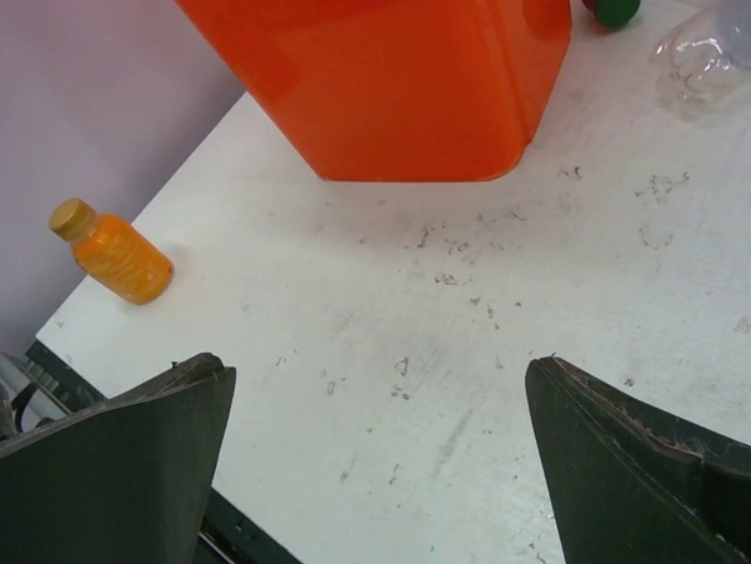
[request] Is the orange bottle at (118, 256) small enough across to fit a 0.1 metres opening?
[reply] Yes.
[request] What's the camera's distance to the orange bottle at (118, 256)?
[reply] 0.535 metres.
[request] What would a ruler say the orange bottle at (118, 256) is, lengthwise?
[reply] 0.124 metres.
